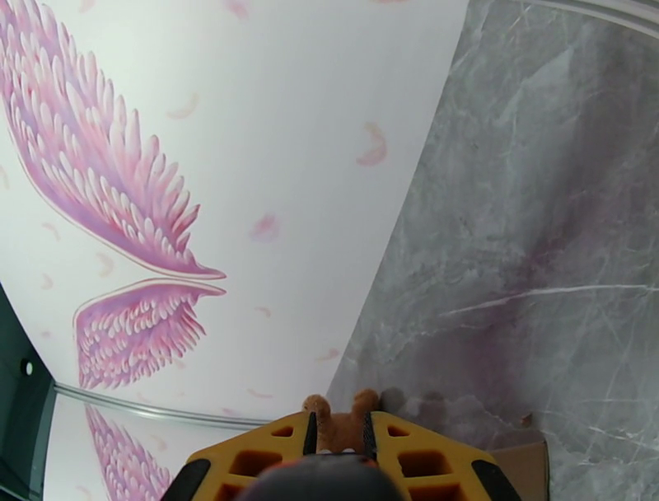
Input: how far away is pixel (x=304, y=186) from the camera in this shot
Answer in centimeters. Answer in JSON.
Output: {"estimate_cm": 49.9}
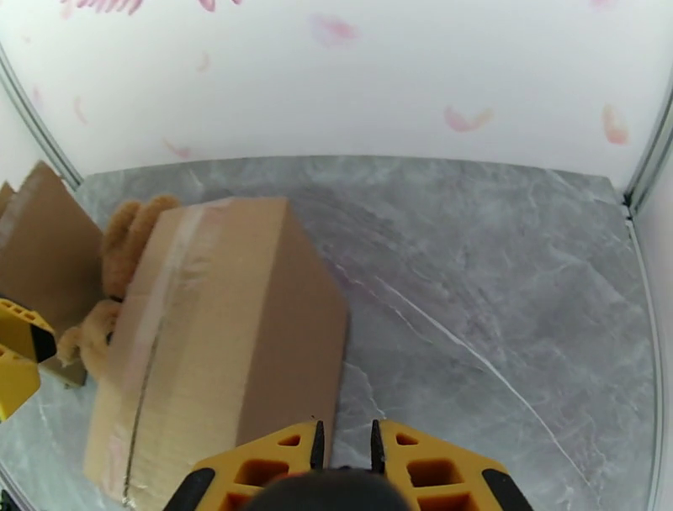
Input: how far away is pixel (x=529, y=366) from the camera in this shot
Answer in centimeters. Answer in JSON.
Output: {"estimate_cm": 30.9}
